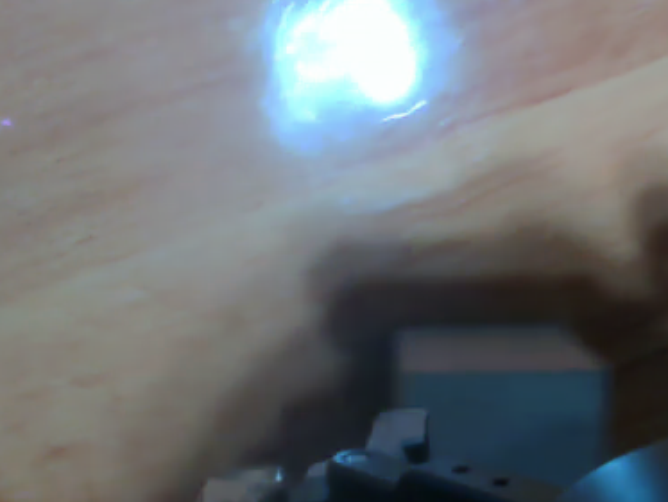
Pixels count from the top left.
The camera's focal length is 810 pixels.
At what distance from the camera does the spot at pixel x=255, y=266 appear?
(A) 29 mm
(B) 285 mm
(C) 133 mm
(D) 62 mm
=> (B)
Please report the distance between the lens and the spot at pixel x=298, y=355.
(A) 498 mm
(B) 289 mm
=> (B)
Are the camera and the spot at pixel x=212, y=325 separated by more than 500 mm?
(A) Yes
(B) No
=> (B)
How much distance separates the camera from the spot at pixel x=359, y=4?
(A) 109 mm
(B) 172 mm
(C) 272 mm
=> (C)
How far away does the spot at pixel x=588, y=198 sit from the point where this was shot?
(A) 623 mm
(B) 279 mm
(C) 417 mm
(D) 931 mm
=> (B)
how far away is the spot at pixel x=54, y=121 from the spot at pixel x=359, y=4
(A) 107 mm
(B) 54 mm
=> (A)
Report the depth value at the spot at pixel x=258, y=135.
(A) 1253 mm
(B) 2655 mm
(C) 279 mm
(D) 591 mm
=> (C)
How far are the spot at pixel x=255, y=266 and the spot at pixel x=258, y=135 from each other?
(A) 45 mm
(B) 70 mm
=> (A)
